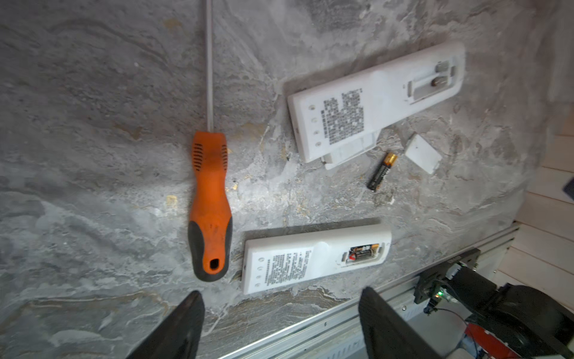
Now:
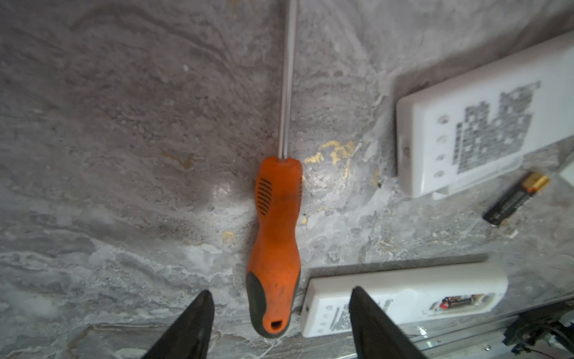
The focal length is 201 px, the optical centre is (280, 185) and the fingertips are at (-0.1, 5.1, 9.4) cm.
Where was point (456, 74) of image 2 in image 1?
[320, 83]
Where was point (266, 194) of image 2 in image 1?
[199, 154]
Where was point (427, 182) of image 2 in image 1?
[312, 150]
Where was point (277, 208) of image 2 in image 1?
[208, 163]
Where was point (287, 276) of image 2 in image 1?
[219, 219]
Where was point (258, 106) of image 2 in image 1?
[191, 95]
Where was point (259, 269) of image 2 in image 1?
[196, 215]
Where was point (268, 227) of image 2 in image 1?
[202, 179]
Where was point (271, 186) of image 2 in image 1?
[202, 147]
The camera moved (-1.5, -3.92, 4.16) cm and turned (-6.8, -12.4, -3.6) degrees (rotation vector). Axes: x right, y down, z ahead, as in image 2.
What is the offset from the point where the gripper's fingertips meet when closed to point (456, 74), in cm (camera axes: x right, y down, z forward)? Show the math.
Match in image 1: (320, 83)
Lens distortion: small
Corrected for the turn = (320, 83) rotated by (6.8, 12.4, 3.6) degrees = (382, 46)
Shift in x = 382 - 456 = -74 px
Pixels from centre = 382 - 280 = 102 px
Depth = (focal length * move right - pixels from centre * move ahead) / shift = (201 * (-1.5) - 102 * 4.16) / (-74) = (-301.5 - 424.32) / (-74) = -725.82 / (-74) = 9.8 cm
Right of the camera ~ 8.6 cm
Down from the camera ~ -5.1 cm
Offset = (right, down, depth) - fingertips = (8.6, -5.1, 9.8) - (-0.1, 5.1, 9.4) = (8.7, -10.2, 0.4) cm
Would closing now pinch that exact spot? no
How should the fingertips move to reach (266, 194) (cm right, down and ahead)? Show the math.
Match in image 1: (199, 154)
Lens distortion: small
Corrected for the turn = (199, 154) rotated by (6.8, 12.4, 3.6) degrees = (248, 128)
Shift in y = 128 - 194 = -66 px
Pixels from centre = 128 - 185 = -57 px
Depth = (focal length * move down - pixels from centre * move ahead) / shift = (201 * (-3.92) - (-57) * 4.16) / (-66) = (-787.92 - (-237.12)) / (-66) = -550.8 / (-66) = 8.3 cm
Right of the camera = (x - centre x) * depth / focal length = (266 - 280) * 8.3 / 201 = -0.6 cm
Down from the camera = (y - centre y) * depth / focal length = (194 - 185) * 8.3 / 201 = 0.4 cm
Offset = (right, down, depth) - fingertips = (-0.6, 0.4, 8.3) - (-0.1, 5.1, 9.4) = (-0.5, -4.7, -1.1) cm
Would closing now pinch that exact spot? no
